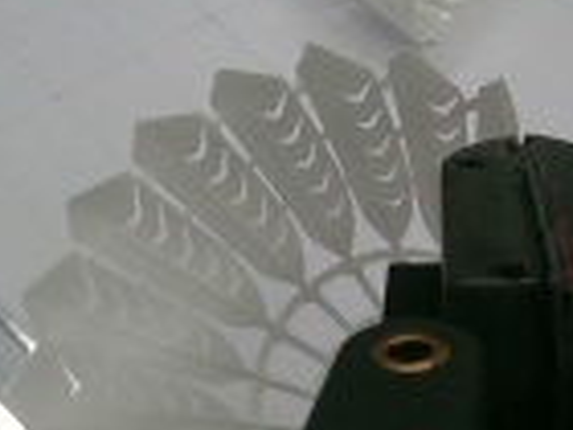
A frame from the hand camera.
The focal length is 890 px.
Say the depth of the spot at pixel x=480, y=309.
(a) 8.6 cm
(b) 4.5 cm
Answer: a
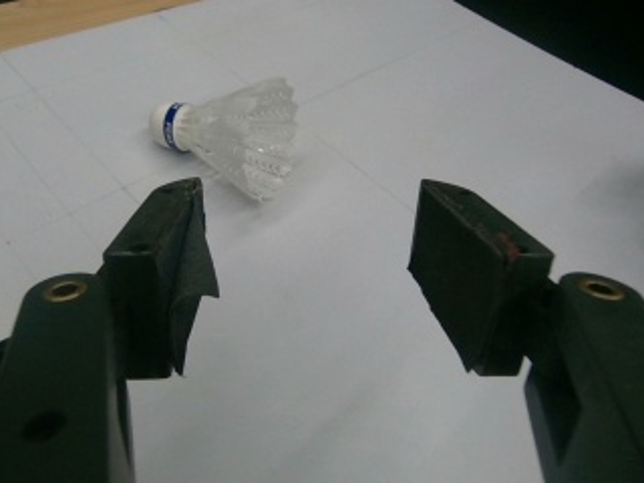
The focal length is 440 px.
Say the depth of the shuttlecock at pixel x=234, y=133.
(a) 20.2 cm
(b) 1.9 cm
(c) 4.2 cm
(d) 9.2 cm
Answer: a
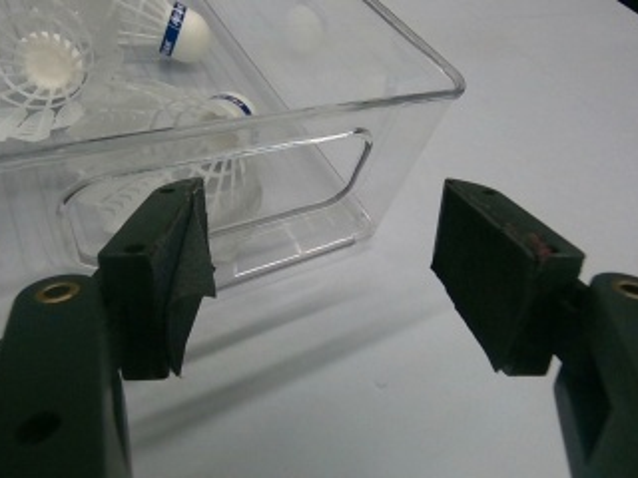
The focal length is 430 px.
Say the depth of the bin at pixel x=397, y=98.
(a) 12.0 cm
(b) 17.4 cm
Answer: a
